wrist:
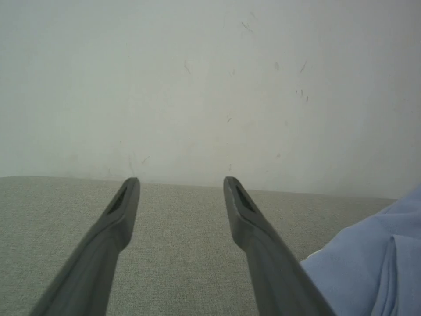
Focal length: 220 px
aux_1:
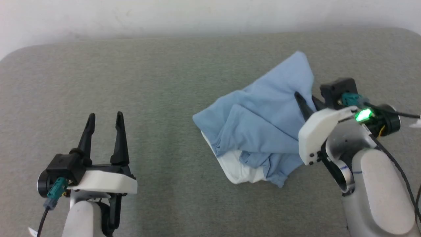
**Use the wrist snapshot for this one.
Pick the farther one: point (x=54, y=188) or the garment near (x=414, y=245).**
point (x=54, y=188)

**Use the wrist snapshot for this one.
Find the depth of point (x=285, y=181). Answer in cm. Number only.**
64.9

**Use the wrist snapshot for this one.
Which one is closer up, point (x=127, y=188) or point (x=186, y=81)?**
point (x=127, y=188)

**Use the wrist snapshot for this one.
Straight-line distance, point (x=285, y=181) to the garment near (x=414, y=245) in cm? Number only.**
45.1

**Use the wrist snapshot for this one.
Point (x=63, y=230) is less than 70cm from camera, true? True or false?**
true

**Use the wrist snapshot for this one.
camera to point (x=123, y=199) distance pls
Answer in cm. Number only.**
8.3

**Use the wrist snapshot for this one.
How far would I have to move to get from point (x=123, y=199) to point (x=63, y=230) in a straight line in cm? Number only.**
26.5

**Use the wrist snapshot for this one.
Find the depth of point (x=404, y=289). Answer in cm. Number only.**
18.5

